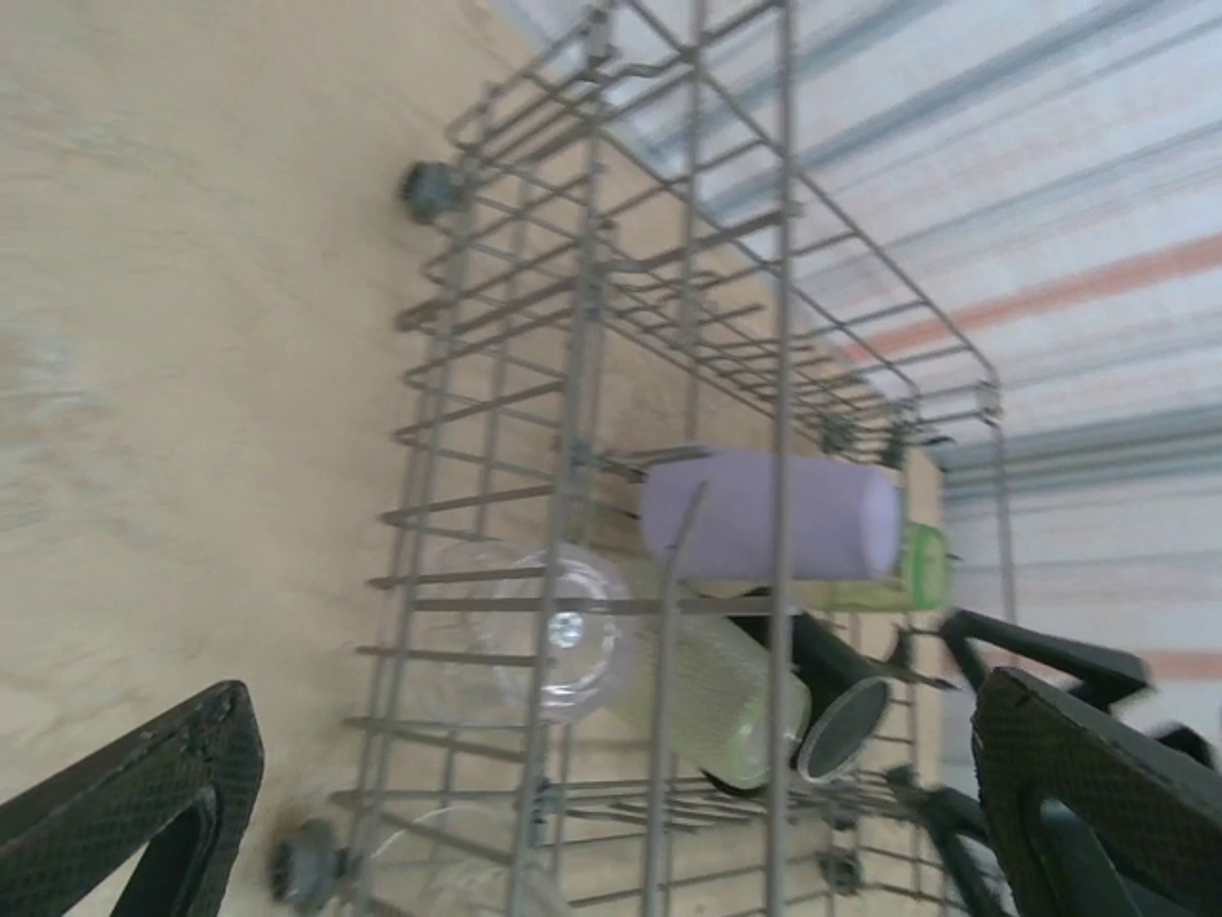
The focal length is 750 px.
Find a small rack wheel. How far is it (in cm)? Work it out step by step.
Location: (430, 190)
Edge pixels: (405, 204), (454, 174)
Apparent size = √((454 - 405)² + (204 - 174)²) = 57 px
Actual size ≈ 3.0 cm
Distance = focal length × actual size / apparent size = 750 × 3.0 / 57 = 39.5 cm
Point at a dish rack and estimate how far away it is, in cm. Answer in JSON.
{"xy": [587, 276], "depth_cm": 27.2}
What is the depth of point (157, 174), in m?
0.326
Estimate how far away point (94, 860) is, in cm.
6.6
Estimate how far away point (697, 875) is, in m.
0.504
